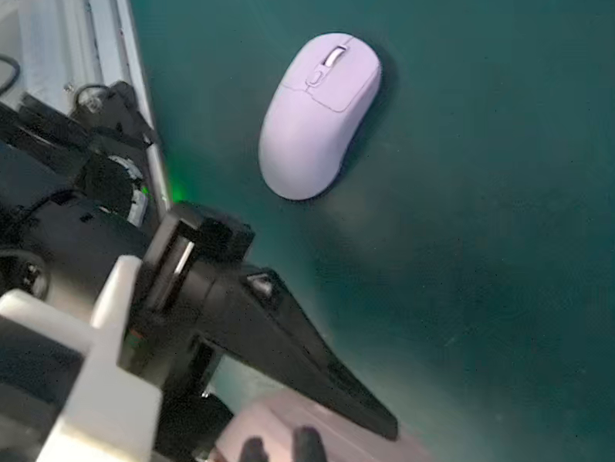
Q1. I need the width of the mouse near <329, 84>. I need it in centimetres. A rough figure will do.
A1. 6 centimeters

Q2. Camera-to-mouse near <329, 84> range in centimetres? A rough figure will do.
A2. 34 centimeters

